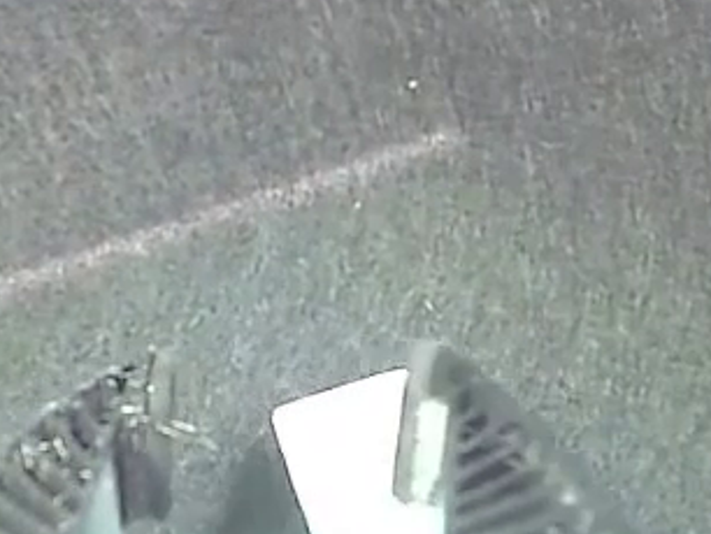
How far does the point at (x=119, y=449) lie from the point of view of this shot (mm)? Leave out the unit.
113
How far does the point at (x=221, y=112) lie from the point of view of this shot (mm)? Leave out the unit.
139
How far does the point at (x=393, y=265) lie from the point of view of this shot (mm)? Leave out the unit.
140
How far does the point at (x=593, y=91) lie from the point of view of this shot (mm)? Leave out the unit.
144
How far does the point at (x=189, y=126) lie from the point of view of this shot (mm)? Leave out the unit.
139
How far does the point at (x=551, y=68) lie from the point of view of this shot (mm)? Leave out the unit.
144
